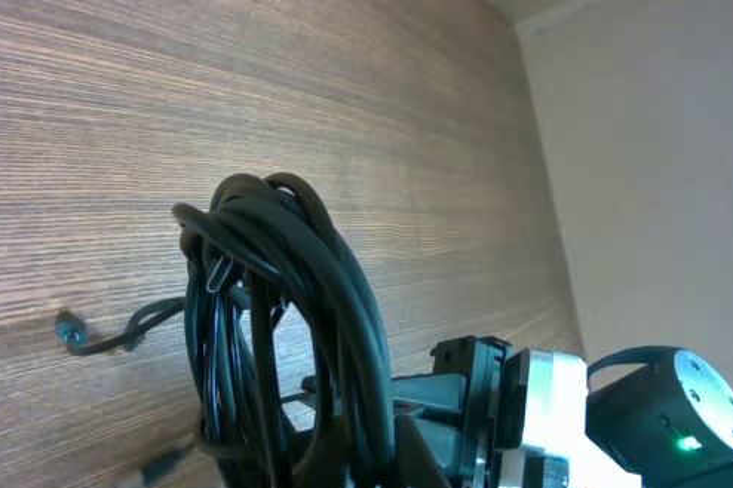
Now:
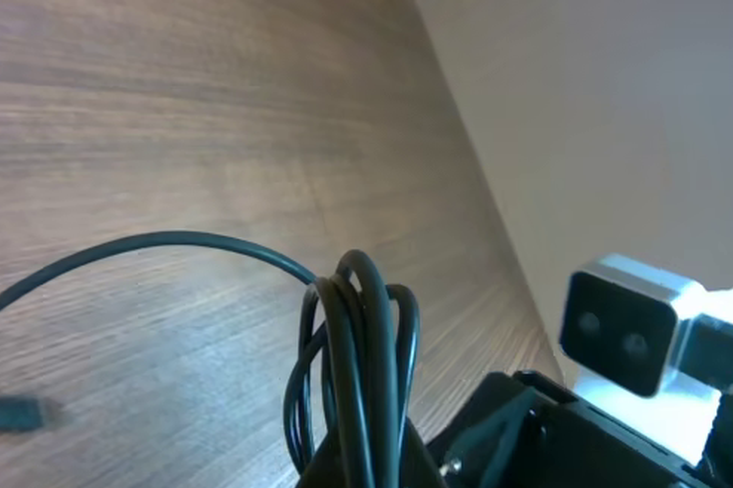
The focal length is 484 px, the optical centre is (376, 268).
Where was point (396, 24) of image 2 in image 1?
[502, 59]
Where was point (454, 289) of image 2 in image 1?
[512, 305]
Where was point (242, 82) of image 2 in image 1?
[373, 92]
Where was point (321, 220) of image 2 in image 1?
[414, 218]
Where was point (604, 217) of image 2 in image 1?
[666, 268]
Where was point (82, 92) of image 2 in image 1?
[265, 84]
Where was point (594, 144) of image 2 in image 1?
[668, 198]
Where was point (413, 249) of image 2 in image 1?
[483, 261]
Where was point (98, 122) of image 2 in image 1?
[272, 108]
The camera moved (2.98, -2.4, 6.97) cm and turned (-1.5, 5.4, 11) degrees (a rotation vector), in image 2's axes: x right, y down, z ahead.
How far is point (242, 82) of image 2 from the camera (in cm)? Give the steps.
Match in image 1: (373, 92)
Lens distortion: small
Corrected for the turn = (373, 92) rotated by (1.5, -5.4, -11) degrees = (292, 84)
Shift in x = 292 − 242 = 50 px
Pixels from centre = 292 − 376 = -84 px
Depth = (focal length × move right − pixels from centre × move ahead) ÷ shift = (484 × 2.98 − (-84) × 6.97) ÷ 50 = (1442.32 − (-585.48)) ÷ 50 = 2027.8 ÷ 50 = 40.6 cm
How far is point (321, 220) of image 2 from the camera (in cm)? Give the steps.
Match in image 1: (414, 218)
Lens distortion: small
Corrected for the turn = (414, 218) rotated by (1.5, -5.4, -11) degrees = (357, 203)
Shift in x = 357 − 321 = 36 px
Pixels from centre = 357 − 376 = -19 px
Depth = (focal length × move right − pixels from centre × move ahead) ÷ shift = (484 × 2.98 − (-19) × 6.97) ÷ 36 = (1442.32 − (-132.43)) ÷ 36 = 1574.75 ÷ 36 = 43.7 cm
